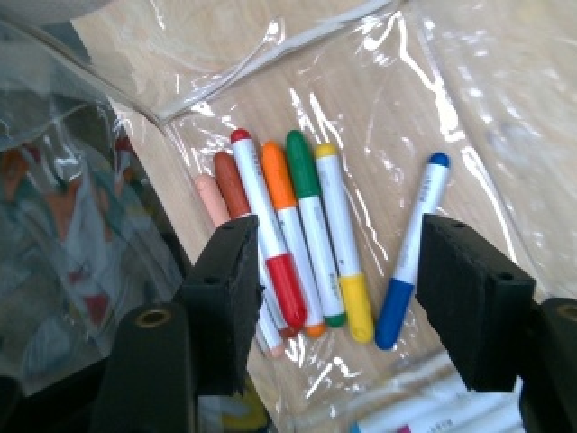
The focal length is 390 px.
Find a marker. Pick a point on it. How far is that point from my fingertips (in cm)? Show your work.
Where the fingertips would meet: pixel (336, 239), depth ≈ 11.2 cm
Marker: pixel (402, 280), depth ≈ 25.6 cm
Ahead = object depth − fingertip depth = 25.6 − 11.2 = 14.4 cm
Right of the fingertips ≈ 5.5 cm
Down from the fingertips ≈ 3.5 cm
Distance = √(ahead² + right² + down²) = √(14.4² + 5.5² + 3.5²) = 15.8 cm
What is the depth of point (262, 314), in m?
0.26
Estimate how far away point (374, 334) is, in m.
0.27
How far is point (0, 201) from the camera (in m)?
0.30
